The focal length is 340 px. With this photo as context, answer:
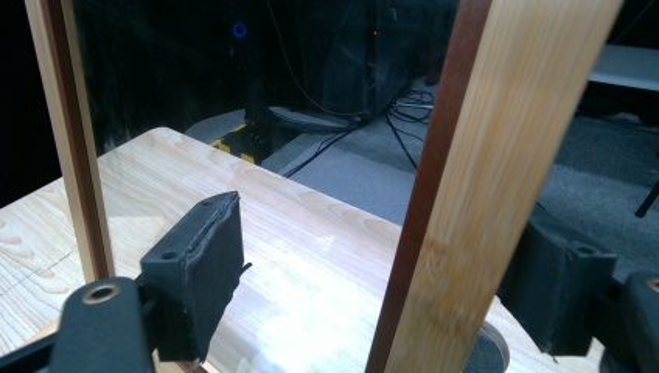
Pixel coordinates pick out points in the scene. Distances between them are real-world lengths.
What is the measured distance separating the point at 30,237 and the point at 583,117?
6.703 feet

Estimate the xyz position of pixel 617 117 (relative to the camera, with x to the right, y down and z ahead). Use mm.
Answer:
(1366, -327, 1586)

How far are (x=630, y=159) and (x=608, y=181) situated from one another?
0.674 feet

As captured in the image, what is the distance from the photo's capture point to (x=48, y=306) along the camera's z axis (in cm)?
31.6

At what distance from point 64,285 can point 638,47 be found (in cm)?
194.5

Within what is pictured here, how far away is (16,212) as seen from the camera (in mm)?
424

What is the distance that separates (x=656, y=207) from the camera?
118.1 centimetres

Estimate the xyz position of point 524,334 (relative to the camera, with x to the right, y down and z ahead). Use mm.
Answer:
(156, 119, 267)

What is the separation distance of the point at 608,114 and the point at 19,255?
2.11 meters

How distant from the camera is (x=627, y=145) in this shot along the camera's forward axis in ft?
4.75

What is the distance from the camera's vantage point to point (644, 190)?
4.080 ft

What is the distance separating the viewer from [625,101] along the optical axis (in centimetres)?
155.9

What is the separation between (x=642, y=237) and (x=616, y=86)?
2.765 feet

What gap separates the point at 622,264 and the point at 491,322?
106.9cm

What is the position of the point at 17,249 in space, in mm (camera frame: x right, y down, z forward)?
(-347, 70, 375)

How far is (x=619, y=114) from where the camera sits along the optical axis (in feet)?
5.18

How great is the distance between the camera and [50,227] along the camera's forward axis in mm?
397

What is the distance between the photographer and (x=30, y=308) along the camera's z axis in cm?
31.7
